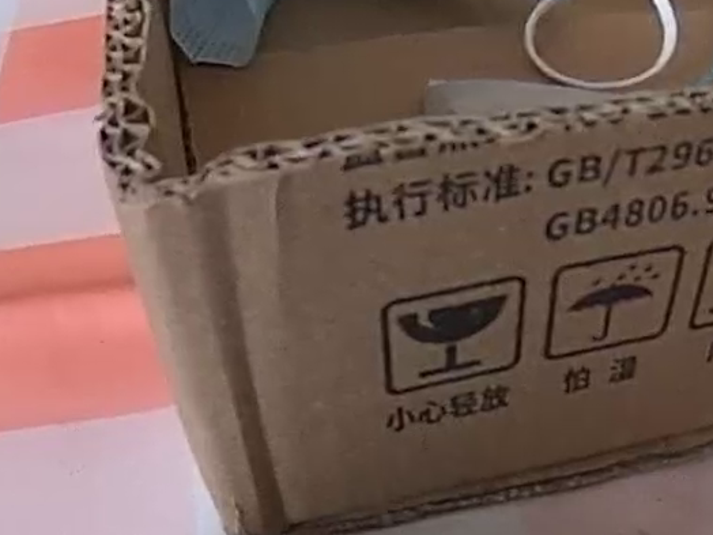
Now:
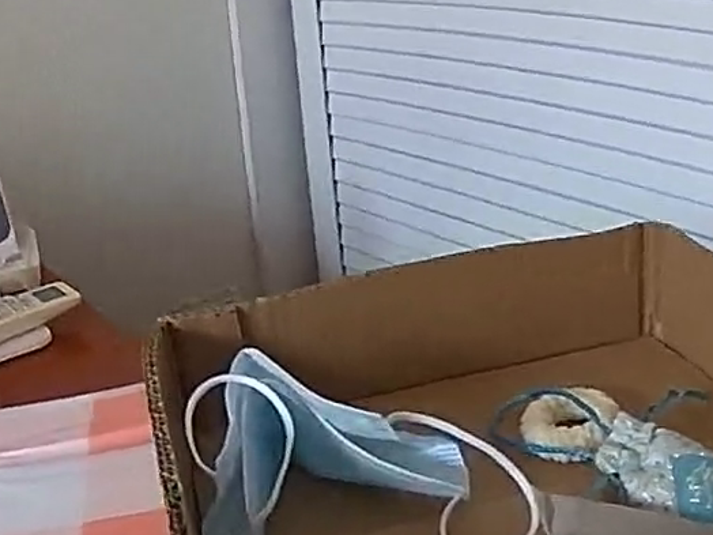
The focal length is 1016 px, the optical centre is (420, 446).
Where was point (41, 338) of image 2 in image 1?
out of view
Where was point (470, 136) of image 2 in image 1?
out of view
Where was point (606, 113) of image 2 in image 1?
out of view
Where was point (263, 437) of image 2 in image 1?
out of view
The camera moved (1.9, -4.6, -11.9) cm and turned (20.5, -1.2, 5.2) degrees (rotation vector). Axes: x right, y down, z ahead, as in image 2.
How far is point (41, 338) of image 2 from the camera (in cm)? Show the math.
In image 1: out of view, so can't triangulate
Depth by eye: about 73.1 cm
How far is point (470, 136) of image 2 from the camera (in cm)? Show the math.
In image 1: out of view, so can't triangulate
Depth by eye: about 88.4 cm
